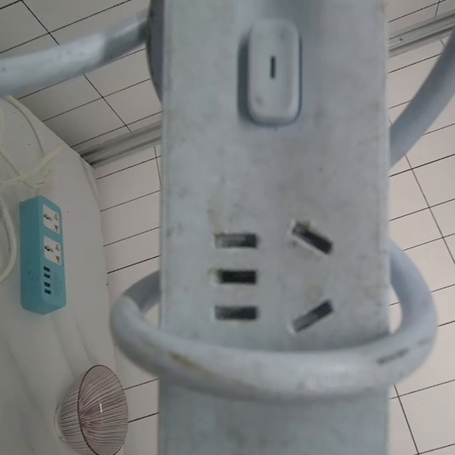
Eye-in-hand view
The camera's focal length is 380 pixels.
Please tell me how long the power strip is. 160 mm
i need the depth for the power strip 545 mm
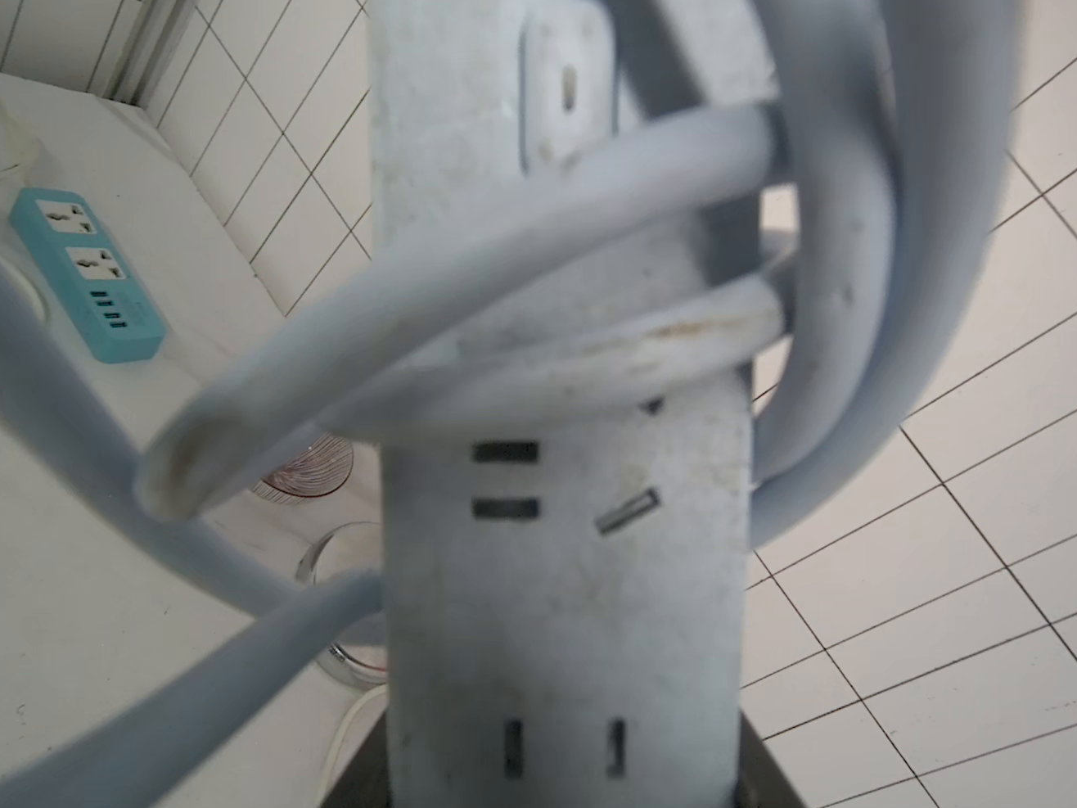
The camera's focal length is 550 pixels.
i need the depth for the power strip 467 mm
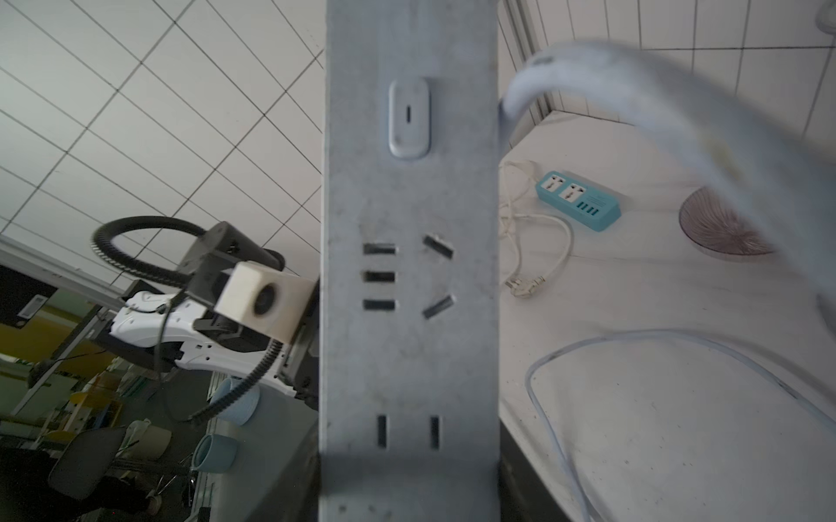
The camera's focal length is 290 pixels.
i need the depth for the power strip 514 mm
